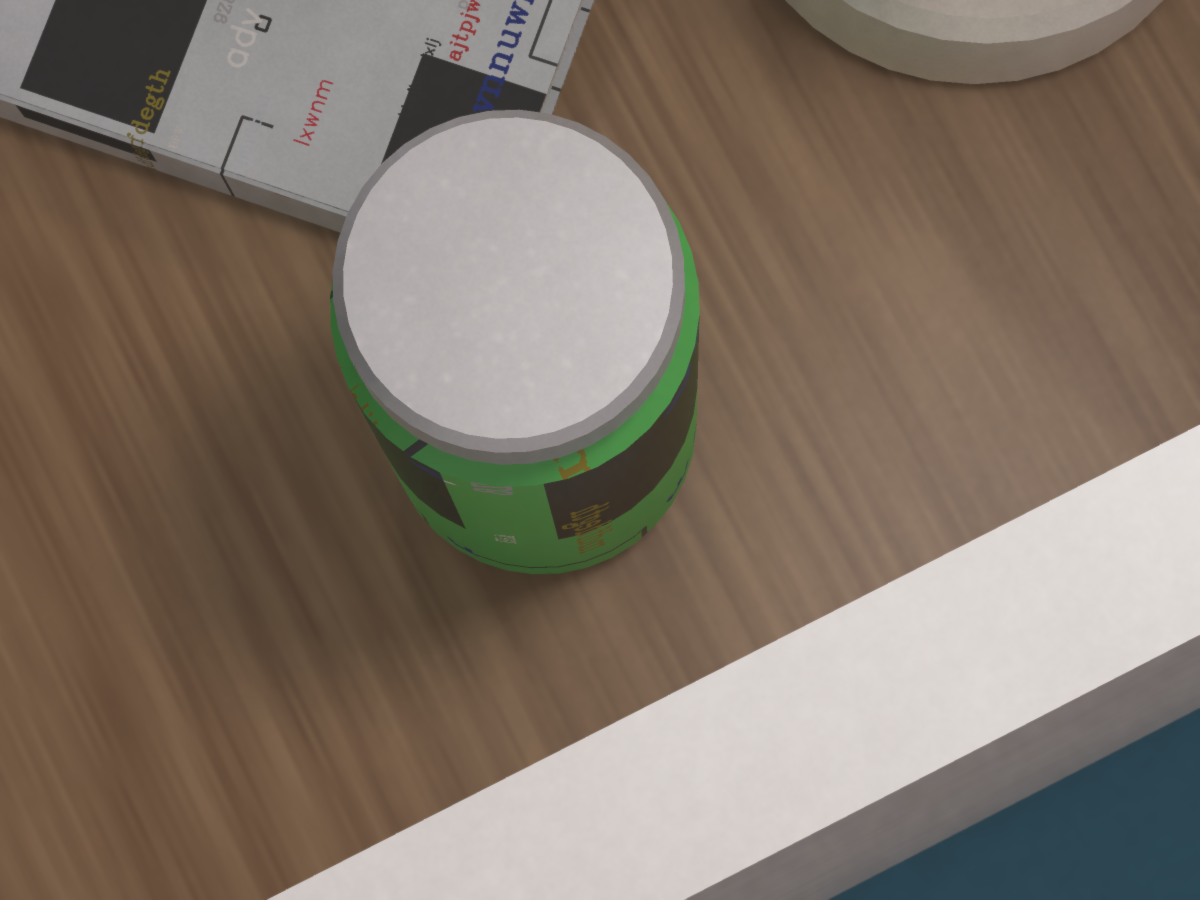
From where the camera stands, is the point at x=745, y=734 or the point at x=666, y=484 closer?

The point at x=745, y=734, by the look of it.

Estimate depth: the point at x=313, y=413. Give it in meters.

That's 0.617 meters.

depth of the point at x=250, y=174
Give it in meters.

0.608 meters.

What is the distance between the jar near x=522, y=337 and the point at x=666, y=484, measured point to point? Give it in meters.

~0.098 meters

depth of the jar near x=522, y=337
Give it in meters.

I'd say 0.483 meters.

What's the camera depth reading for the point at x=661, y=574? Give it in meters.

That's 0.608 meters.

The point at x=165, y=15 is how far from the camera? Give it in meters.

I'd say 0.615 meters.

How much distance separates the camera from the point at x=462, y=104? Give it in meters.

I'd say 0.609 meters.

